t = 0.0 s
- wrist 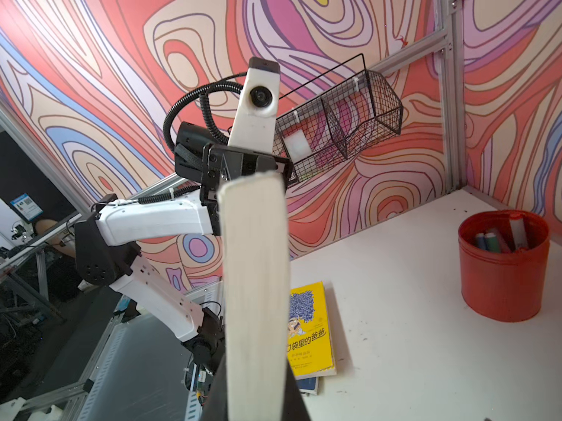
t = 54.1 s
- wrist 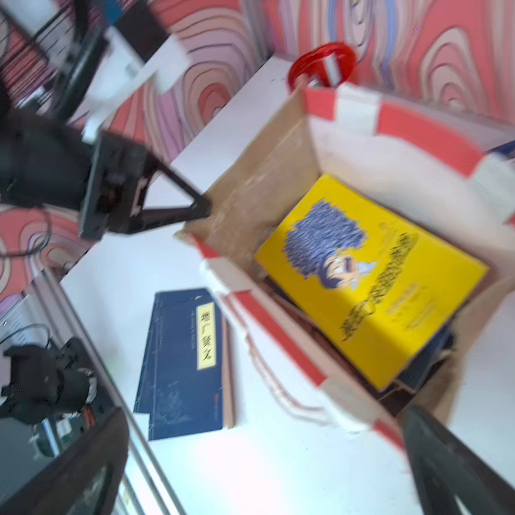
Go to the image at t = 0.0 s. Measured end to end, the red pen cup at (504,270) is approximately 18.2 cm.
